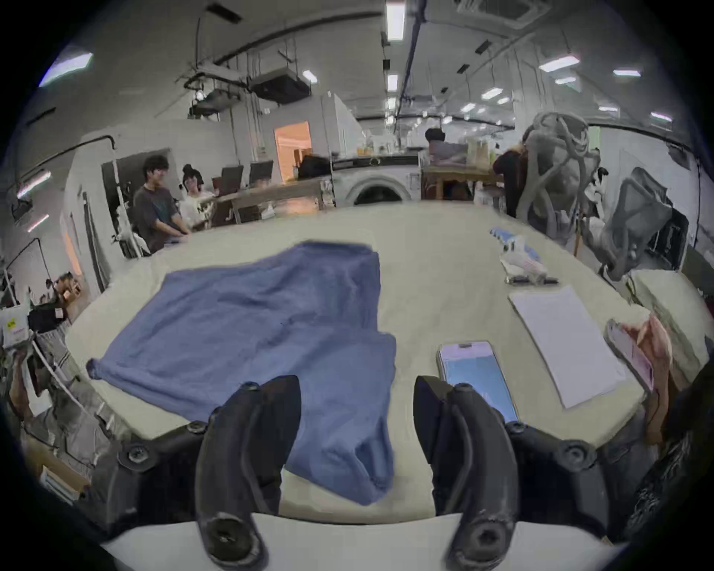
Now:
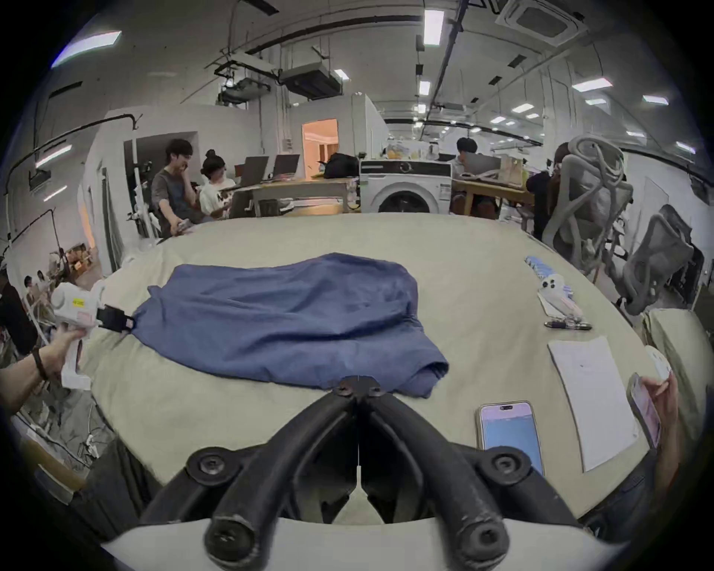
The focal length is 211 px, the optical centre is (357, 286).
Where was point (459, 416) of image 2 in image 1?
[422, 358]
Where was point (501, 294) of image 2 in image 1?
[462, 260]
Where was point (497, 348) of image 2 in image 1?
[456, 302]
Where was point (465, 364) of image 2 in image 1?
[425, 316]
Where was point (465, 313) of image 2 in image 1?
[426, 278]
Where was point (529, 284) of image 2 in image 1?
[493, 251]
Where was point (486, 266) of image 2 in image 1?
[449, 239]
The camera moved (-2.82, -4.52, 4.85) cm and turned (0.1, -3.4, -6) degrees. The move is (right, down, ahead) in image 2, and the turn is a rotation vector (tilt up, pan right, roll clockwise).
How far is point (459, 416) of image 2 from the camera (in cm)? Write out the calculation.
Match in image 1: (422, 358)
Lens distortion: too large to triangulate
Depth: about 17.8 cm
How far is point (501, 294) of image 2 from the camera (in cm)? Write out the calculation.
Match in image 1: (462, 260)
Lens distortion: too large to triangulate
Depth: about 35.2 cm
